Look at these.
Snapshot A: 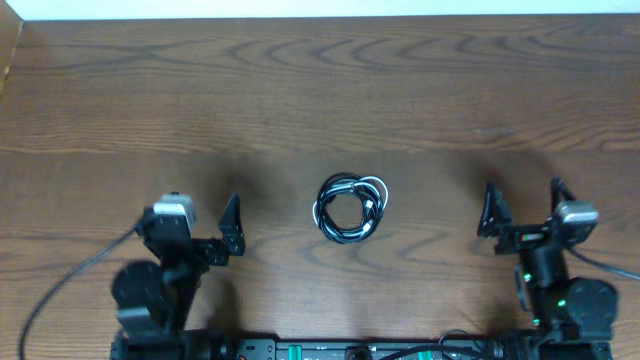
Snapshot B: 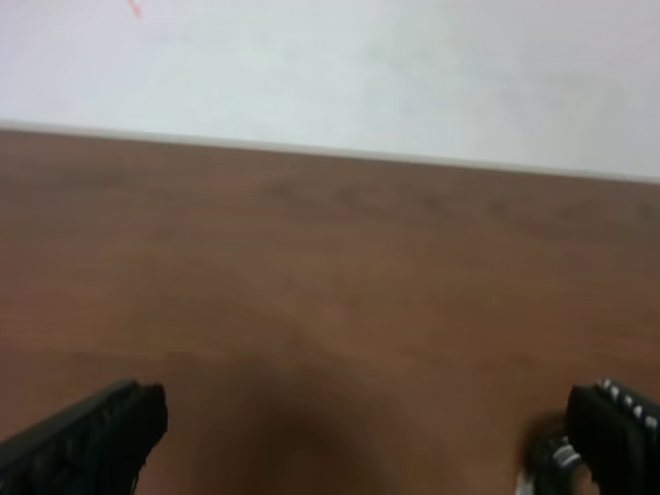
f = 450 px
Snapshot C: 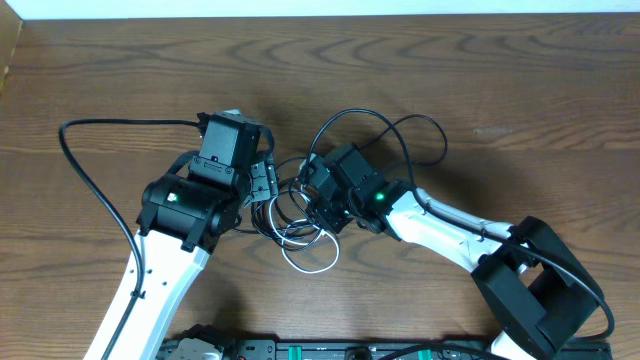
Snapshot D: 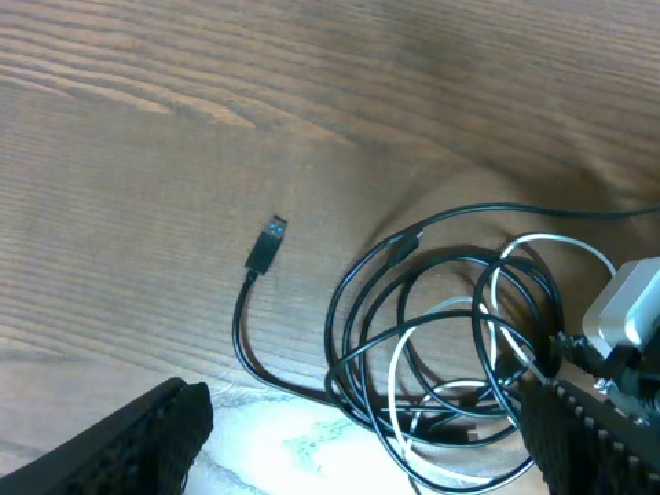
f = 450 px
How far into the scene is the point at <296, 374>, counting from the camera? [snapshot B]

37.7 cm

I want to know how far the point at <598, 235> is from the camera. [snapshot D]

30.6 cm

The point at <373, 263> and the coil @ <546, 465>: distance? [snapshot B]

25.1 cm

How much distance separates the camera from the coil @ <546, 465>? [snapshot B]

31.6 cm

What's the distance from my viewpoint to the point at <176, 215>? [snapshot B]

52.2 cm

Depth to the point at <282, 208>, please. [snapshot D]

32.2 cm

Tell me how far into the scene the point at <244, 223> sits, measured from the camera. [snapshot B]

52.1 cm

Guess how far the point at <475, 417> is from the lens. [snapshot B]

35.7 cm

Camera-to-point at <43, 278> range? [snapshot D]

32.7 cm

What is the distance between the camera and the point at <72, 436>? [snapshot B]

7.7 cm

